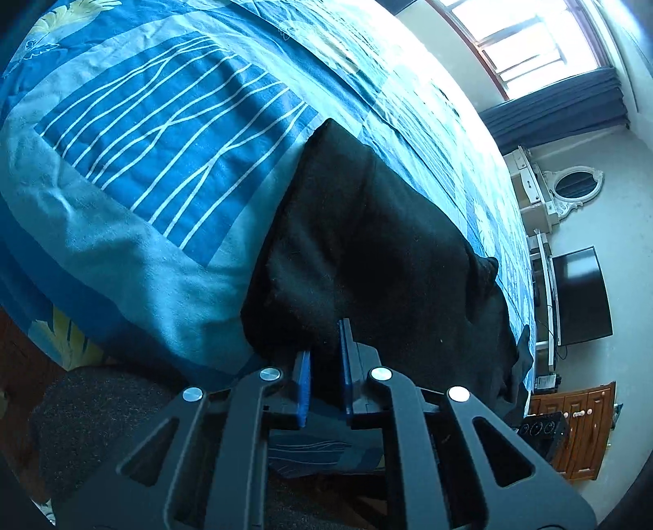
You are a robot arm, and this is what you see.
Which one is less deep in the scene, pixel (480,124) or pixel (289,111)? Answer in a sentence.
Comparing pixel (480,124) with pixel (289,111), the nearer to the camera is pixel (289,111).
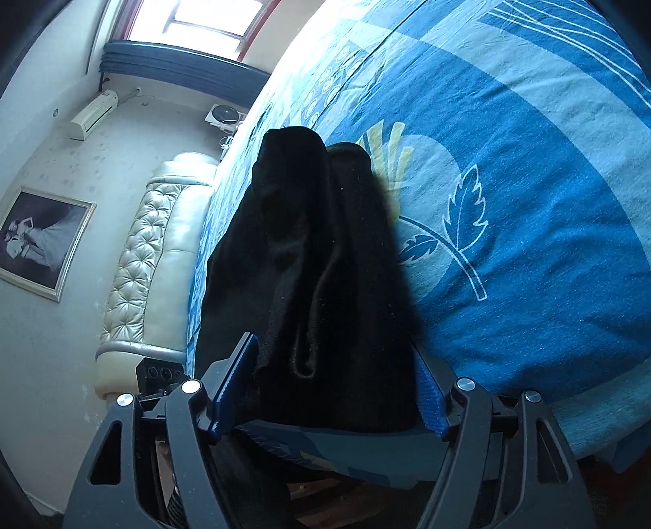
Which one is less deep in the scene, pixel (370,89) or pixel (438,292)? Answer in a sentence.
Comparing pixel (370,89) with pixel (438,292), the nearer to the camera is pixel (438,292).
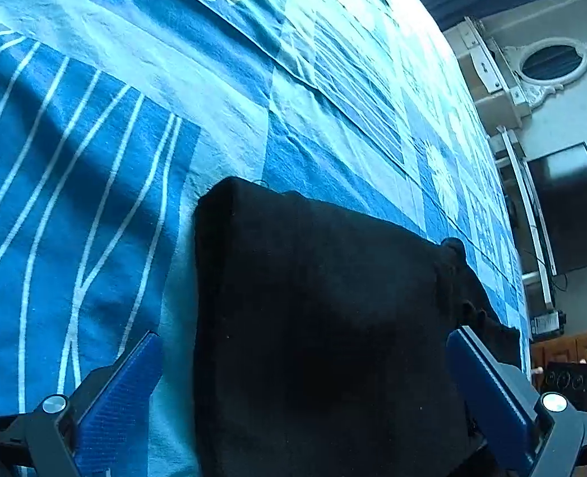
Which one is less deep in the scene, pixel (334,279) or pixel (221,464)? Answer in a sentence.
Comparing pixel (334,279) with pixel (221,464), the nearer to the camera is pixel (221,464).
